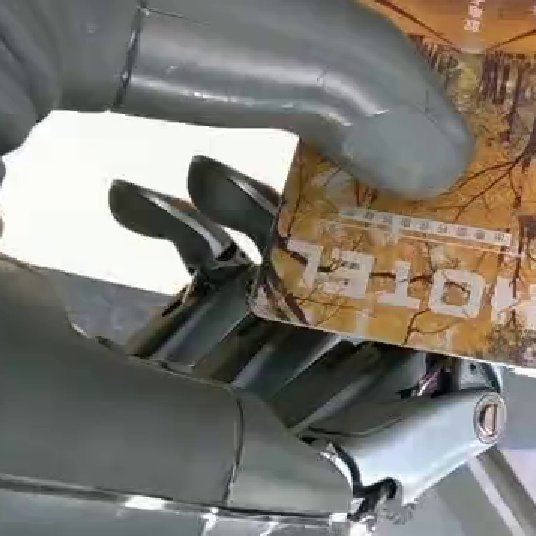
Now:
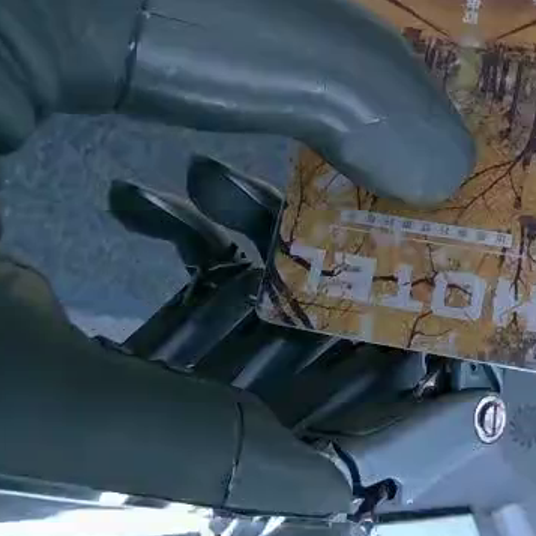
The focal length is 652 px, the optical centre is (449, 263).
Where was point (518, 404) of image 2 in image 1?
hidden
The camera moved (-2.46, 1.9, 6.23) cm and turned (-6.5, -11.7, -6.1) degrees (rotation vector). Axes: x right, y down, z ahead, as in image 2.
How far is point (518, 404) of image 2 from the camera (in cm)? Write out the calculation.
In image 1: hidden, so can't triangulate
Estimated depth ≈ 148.0 cm
